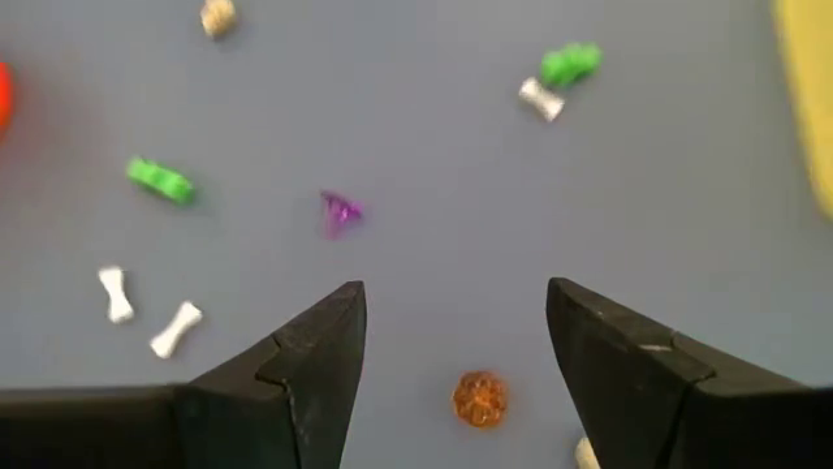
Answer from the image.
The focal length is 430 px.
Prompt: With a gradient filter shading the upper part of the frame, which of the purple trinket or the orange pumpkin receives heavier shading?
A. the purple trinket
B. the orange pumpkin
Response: A

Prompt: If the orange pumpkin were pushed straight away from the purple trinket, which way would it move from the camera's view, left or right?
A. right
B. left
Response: A

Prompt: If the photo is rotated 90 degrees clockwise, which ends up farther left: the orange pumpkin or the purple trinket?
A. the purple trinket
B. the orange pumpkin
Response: B

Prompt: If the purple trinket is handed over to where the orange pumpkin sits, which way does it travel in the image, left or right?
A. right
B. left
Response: A

